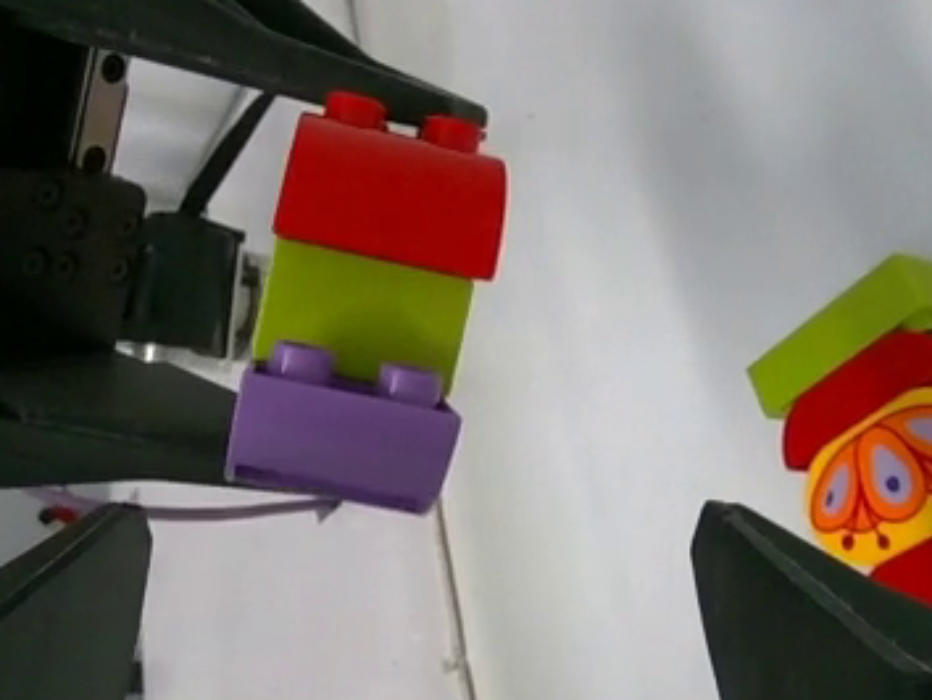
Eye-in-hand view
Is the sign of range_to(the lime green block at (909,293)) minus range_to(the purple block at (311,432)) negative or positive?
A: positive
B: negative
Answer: A
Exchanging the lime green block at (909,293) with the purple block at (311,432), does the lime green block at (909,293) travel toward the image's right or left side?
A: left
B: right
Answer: A
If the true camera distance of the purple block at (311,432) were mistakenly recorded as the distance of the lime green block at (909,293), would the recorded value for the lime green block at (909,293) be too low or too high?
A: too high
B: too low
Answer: B
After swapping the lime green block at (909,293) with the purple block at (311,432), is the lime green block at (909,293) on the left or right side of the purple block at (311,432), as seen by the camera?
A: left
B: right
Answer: A
